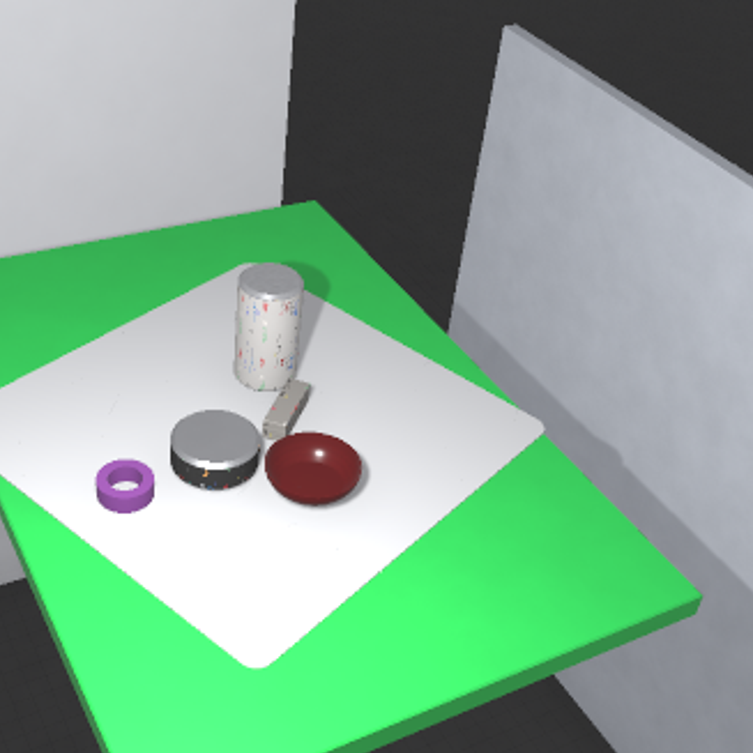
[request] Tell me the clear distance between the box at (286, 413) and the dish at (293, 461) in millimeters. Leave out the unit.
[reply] 16
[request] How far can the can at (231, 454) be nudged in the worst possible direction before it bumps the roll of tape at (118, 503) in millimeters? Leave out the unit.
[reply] 24
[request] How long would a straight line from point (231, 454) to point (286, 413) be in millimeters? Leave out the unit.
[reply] 95
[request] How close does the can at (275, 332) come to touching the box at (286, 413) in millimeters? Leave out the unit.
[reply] 8
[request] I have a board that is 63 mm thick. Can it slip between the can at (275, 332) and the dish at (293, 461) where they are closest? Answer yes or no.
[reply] yes
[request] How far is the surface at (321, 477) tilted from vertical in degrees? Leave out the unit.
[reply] 89
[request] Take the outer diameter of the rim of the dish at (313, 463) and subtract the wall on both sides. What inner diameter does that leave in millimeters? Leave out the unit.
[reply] 90
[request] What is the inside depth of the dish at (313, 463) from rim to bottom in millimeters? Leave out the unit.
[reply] 24
